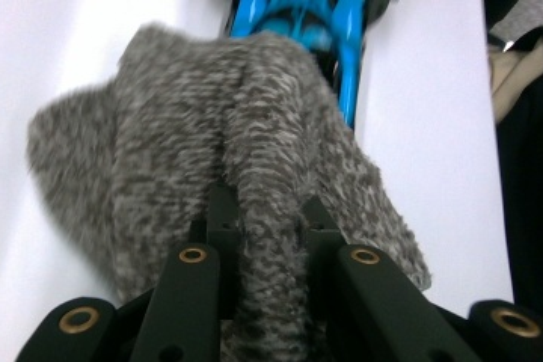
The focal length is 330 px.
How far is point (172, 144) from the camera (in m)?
0.116
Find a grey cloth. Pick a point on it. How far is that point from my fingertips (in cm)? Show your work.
Where the fingertips would meet: at (257, 202), depth ≈ 11.4 cm
Grey cloth: at (211, 151), depth ≈ 11.0 cm
Ahead = object depth - fingertip depth = 11.0 - 11.4 = -0.4 cm
Right of the fingertips ≈ -1.5 cm
Down from the fingertips ≈ -1.7 cm
Distance = √(ahead² + right² + down²) = √((-0.4)² + (-1.5)² + (-1.7)²) = 2.3 cm
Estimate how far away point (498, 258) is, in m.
0.154
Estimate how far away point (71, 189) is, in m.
0.157
